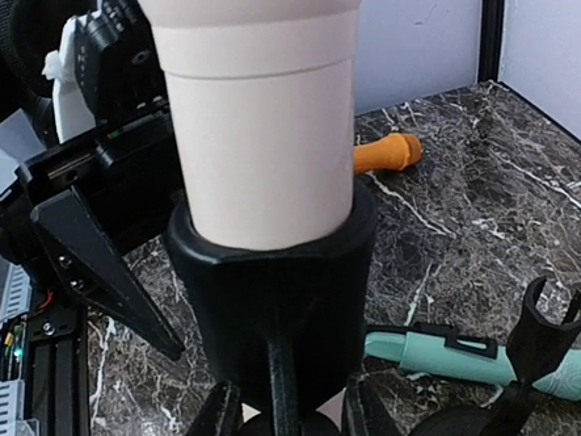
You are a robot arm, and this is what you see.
the teal microphone near <436, 349> left-right offset from the jaws: 4.6 inches right
jaw tips to the teal microphone near <436, 349> forward along the gripper's pointing direction: 6.9 inches
